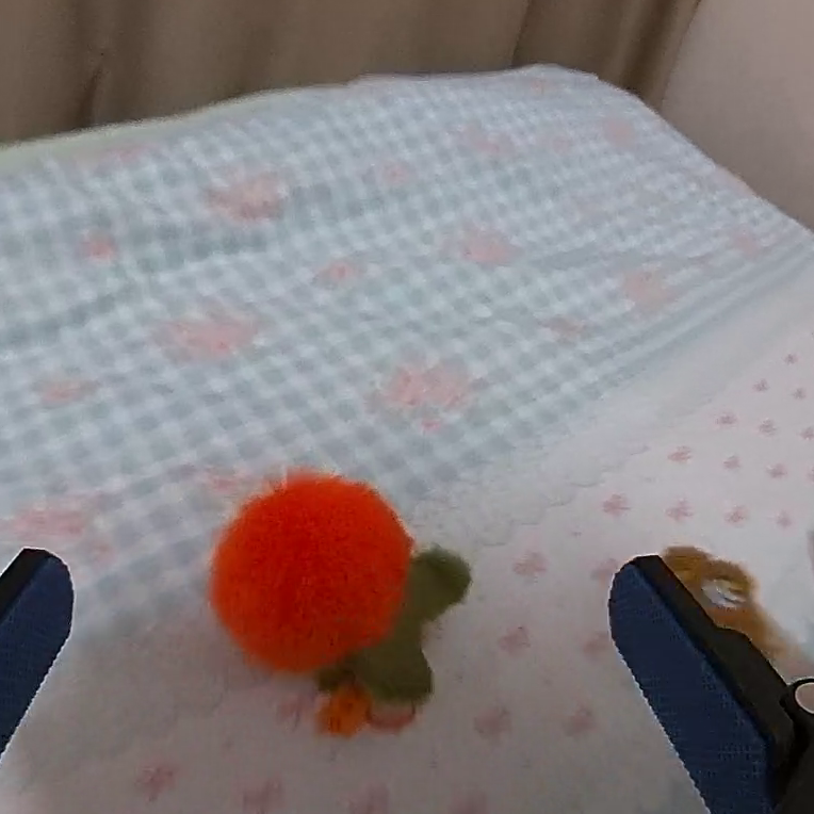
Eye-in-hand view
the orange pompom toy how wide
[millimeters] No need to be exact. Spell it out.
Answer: Seventy-two millimetres.
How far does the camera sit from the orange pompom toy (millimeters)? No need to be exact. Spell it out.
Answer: Two hundred twelve millimetres.
